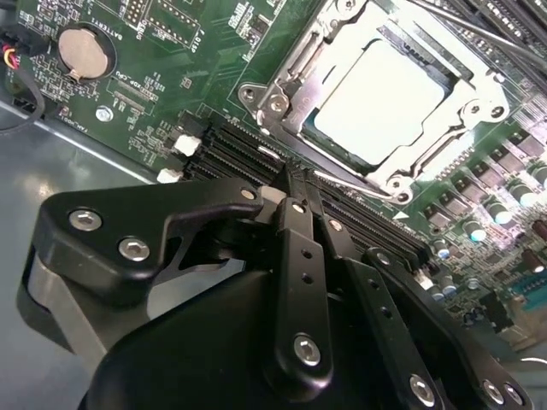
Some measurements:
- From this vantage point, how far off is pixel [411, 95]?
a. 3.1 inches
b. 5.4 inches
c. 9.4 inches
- b
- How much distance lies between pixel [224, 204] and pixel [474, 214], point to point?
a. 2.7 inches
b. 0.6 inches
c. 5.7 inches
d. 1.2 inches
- c
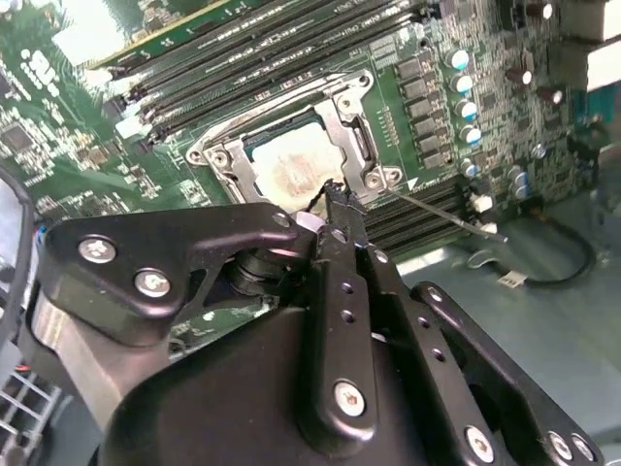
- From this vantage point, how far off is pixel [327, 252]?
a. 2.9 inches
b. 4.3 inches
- b
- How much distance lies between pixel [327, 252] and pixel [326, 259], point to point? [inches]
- 0.3 inches
